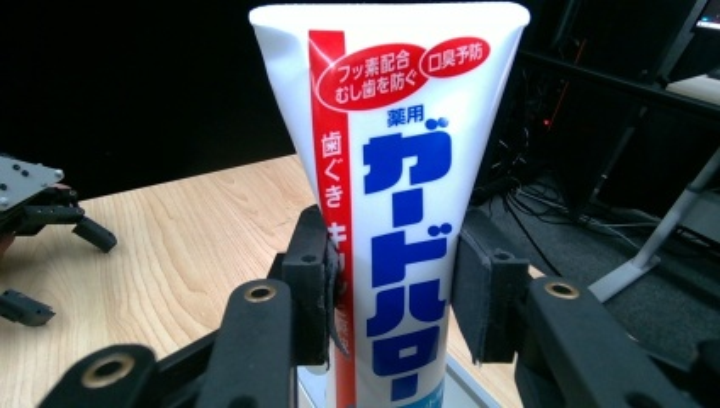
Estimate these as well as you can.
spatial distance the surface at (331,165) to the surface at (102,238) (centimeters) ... 40
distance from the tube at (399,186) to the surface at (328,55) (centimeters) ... 3
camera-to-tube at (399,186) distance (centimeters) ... 8
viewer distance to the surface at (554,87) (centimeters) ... 177
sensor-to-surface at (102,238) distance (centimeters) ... 38
